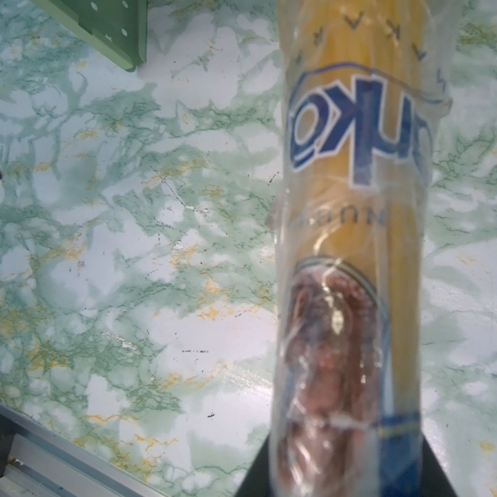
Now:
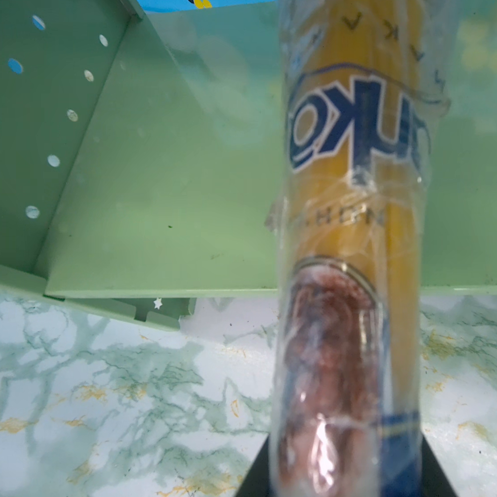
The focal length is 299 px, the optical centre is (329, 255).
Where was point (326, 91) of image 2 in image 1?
moved
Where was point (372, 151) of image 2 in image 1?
moved
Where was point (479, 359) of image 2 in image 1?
hidden
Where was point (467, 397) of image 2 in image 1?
hidden
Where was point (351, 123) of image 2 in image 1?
moved
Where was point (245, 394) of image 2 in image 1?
[187, 104]
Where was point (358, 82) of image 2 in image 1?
moved
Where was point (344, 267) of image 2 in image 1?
moved
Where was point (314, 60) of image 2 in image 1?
moved
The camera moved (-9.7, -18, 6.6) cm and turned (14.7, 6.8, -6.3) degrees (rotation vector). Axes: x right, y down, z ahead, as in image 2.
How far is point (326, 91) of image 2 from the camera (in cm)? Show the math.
In image 1: it moved, so can't triangulate
Depth ≈ 6.8 cm
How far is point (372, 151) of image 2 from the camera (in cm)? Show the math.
In image 1: it moved, so can't triangulate
Depth ≈ 6.5 cm
